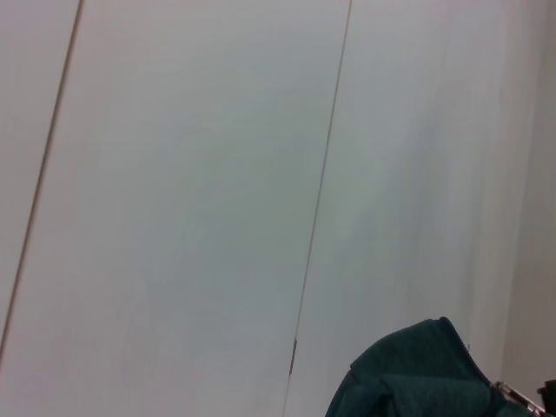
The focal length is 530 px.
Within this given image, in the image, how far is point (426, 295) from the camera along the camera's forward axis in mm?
1026

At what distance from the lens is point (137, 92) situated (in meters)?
0.469

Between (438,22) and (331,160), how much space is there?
438 mm

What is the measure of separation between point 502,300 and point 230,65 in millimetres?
1200

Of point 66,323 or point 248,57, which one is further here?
point 248,57

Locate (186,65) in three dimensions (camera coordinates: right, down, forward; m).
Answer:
(-0.083, -0.141, 0.511)

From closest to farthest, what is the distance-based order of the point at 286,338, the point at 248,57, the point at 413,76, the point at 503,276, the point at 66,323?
the point at 66,323
the point at 248,57
the point at 286,338
the point at 413,76
the point at 503,276

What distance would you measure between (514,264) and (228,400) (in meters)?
1.237

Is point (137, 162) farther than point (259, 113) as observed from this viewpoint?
No

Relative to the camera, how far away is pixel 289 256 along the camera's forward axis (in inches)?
26.07

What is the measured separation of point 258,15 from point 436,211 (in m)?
0.602

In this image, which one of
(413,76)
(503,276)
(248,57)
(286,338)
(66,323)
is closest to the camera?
(66,323)

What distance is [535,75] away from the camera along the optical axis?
5.190 ft

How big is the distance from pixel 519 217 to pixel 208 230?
1290mm

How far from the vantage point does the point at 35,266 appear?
40.5 cm

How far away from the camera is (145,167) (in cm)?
47.9

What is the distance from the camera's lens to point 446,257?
1.096 meters

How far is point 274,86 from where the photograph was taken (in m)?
0.619

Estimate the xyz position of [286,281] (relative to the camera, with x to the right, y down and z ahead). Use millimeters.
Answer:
(18, 88, 660)

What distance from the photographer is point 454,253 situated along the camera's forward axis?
1139 millimetres

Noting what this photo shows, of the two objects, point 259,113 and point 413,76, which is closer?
point 259,113

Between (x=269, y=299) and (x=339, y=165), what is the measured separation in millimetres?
224

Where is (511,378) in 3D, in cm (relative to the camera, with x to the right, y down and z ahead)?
(68.3, 47.7, 152.7)
